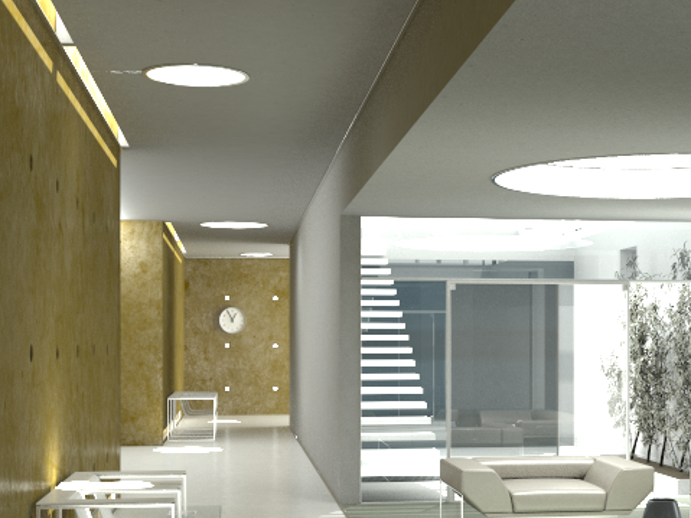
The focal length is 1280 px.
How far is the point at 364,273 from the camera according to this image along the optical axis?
12060mm

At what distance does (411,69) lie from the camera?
23.5 feet

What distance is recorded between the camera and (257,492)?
42.1 ft

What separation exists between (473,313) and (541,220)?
44.3 inches

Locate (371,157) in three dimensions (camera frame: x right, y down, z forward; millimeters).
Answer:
(191, -723, 9282)

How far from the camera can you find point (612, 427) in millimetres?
12124

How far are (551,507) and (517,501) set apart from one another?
10.4 inches

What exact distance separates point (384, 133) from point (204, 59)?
1.24 meters

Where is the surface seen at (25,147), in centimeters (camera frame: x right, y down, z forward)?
(-162, -56, 670)

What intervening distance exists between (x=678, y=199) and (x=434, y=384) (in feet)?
9.70

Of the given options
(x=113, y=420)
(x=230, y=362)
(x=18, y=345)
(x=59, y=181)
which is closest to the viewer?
(x=18, y=345)

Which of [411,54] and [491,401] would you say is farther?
[491,401]

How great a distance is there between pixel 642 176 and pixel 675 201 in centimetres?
49

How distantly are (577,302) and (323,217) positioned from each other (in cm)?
336

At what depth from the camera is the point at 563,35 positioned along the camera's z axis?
500 centimetres

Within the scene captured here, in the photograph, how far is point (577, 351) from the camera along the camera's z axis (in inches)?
478

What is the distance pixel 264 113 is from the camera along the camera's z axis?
10168mm

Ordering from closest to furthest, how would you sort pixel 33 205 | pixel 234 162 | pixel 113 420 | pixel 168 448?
pixel 33 205 < pixel 113 420 < pixel 234 162 < pixel 168 448

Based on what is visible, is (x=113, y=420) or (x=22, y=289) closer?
(x=22, y=289)

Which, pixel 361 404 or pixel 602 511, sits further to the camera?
pixel 361 404

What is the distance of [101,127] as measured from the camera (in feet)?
34.4

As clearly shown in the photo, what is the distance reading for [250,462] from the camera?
635 inches

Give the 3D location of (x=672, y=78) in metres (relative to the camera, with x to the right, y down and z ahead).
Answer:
(1.48, -0.82, 5.77)
